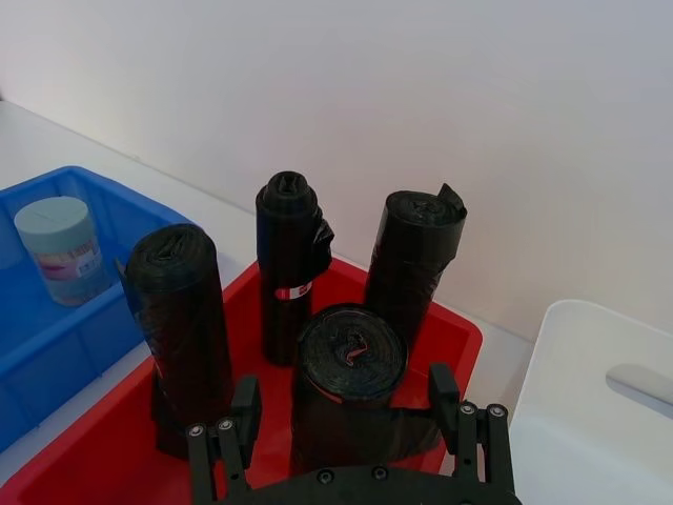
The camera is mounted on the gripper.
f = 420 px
Where along the depth axis is the spot at x=209, y=380, counting from the camera? [inches] Round it. Spell it out.
Nine inches.
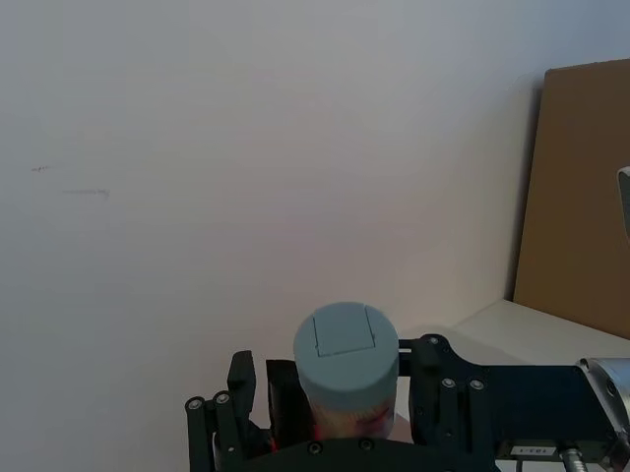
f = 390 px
Where along the depth axis is the spot at x=58, y=142, counting from the camera? [inches] Round it. Spell it out.
Thirteen inches.
